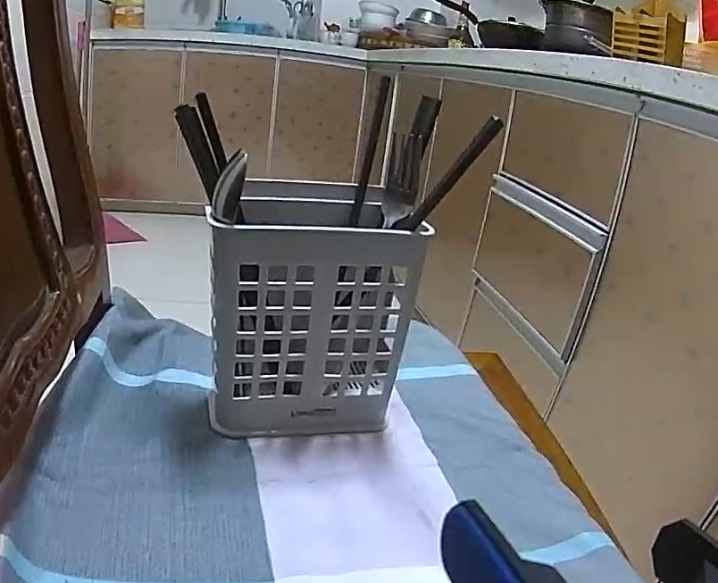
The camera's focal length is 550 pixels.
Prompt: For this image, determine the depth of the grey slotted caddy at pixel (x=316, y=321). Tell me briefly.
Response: Close to 0.355 m.

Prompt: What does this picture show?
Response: It shows a kitchen with a utensil holder full of cutlery standing on a cloth-covered surface in front of tan cabinets.

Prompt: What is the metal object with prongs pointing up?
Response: A fork

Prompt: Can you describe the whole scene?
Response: A grey plastic utensil holder with cutlery in it stands on a blue-grey, white and light blue cloth in a kitchen. Behind it are tan cabinets under a pale countertop holding pots, pans and bowls. Carved dark wood is visible on the left, and parts of a gripper show at the bottom right.

